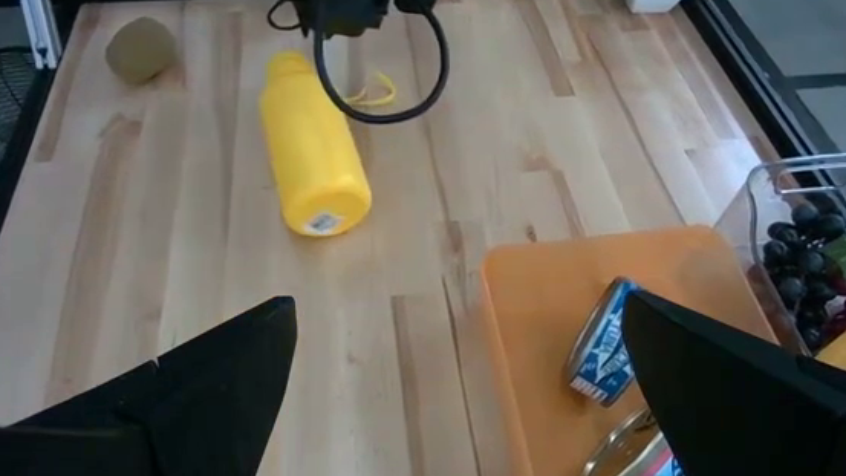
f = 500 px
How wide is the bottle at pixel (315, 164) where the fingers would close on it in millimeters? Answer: 67 millimeters
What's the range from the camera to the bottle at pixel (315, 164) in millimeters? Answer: 380 millimeters
